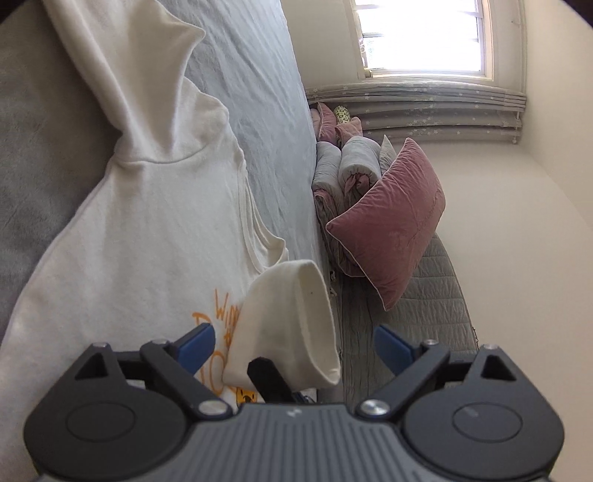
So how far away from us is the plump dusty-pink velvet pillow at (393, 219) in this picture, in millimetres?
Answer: 901 millimetres
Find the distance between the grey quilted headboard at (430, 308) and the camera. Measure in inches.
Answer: 45.9 inches
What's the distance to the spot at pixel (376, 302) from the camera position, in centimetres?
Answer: 117.3 centimetres
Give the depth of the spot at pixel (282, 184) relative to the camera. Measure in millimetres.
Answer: 504 millimetres
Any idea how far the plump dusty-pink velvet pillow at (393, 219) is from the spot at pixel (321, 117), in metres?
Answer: 1.313 metres
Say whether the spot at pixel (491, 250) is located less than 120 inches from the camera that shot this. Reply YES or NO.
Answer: YES
